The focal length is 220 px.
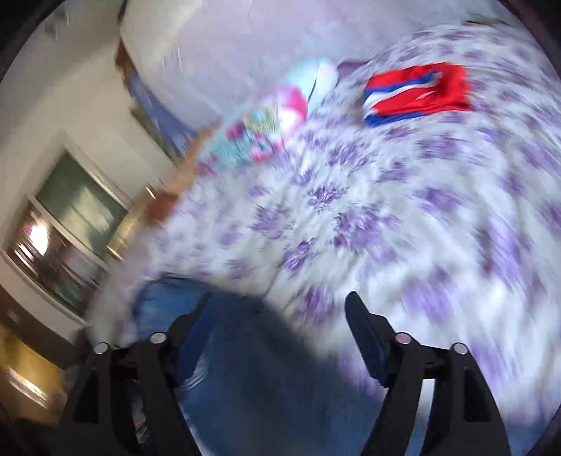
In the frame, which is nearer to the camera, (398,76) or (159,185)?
(398,76)

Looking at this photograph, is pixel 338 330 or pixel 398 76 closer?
pixel 338 330

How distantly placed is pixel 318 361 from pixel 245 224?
10.04 inches

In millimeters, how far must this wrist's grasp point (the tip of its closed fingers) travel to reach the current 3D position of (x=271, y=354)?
92

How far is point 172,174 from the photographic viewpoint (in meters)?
0.79

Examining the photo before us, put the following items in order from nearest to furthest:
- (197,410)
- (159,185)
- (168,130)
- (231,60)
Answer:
(197,410) → (231,60) → (168,130) → (159,185)

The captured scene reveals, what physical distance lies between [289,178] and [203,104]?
2.816 feet

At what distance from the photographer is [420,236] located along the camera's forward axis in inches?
6.89

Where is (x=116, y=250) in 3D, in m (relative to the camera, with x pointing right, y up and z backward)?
(-1.271, -0.088, -1.320)

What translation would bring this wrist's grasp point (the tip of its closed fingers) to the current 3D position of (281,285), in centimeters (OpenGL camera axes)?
(-0.1, -1.7, -12.0)

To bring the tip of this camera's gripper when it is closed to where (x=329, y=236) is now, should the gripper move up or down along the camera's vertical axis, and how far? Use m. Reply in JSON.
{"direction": "up", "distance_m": 0.040}

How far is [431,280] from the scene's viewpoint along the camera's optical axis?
14.6 centimetres

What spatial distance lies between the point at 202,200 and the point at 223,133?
19.8 cm

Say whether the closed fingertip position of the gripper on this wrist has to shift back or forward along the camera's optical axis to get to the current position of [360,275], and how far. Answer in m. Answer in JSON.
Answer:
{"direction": "forward", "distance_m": 0.066}

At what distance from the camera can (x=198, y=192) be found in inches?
25.41

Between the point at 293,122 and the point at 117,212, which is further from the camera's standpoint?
the point at 117,212

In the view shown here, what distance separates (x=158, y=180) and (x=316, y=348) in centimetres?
185.7

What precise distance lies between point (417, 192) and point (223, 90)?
0.94 metres

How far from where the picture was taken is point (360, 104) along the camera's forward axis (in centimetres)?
42.5

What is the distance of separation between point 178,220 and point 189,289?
1.342 ft

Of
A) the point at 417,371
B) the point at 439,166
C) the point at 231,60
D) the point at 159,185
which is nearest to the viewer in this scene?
the point at 417,371

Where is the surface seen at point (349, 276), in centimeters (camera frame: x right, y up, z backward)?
(6.6, -3.6, -20.3)

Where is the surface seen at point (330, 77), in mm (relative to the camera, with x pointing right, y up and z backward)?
(151, 494, -516)

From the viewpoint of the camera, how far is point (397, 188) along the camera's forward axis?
0.23 metres

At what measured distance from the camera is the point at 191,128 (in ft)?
3.50

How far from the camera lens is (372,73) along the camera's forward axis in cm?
42.1

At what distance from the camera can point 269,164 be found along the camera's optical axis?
1.455 ft
